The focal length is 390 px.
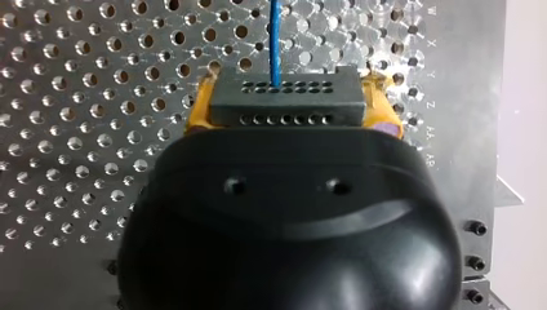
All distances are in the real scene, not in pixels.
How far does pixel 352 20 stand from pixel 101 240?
232 millimetres

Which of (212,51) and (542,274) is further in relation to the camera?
(542,274)

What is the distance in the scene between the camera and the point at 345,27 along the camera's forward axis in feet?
0.817

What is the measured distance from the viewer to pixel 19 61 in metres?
0.246

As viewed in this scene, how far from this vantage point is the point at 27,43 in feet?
0.796

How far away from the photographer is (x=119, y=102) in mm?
256

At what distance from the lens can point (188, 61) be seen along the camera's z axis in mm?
250

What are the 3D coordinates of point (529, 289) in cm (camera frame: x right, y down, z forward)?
(23.2, 11.8, 35.0)

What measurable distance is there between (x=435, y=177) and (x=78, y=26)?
10.25 inches

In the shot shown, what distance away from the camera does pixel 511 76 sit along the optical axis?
0.283m

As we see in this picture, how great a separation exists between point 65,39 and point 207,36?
8.8 centimetres

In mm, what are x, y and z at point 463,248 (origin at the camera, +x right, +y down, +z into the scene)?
(146, 69, 297)

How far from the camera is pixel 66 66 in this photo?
248 millimetres

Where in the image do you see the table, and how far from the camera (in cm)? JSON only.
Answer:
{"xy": [78, 97], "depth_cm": 25.5}

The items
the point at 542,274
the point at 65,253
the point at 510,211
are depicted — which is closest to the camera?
the point at 65,253

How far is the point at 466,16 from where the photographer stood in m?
0.251

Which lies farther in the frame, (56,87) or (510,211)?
(510,211)

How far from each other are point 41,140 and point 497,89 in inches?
12.18
